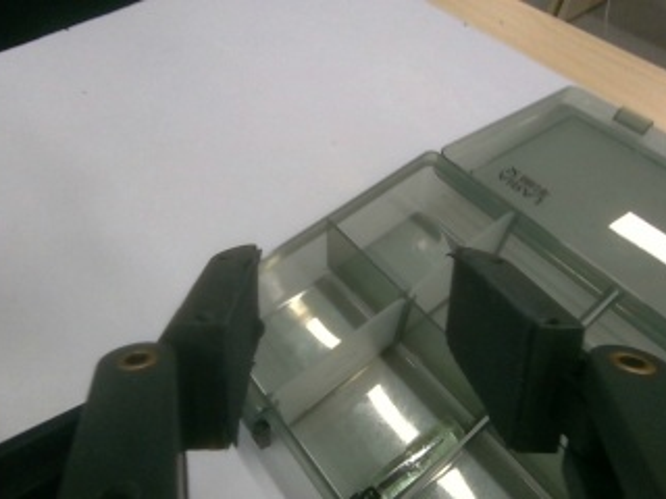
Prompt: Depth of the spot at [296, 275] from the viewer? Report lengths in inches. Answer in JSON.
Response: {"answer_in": 8.0}

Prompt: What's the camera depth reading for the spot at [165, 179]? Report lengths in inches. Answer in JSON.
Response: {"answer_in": 10.2}

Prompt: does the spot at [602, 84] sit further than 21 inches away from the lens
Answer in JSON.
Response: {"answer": false}

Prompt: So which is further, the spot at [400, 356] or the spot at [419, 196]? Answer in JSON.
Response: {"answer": "spot at [419, 196]"}

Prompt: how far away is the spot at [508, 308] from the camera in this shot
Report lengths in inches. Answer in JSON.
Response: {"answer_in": 3.1}

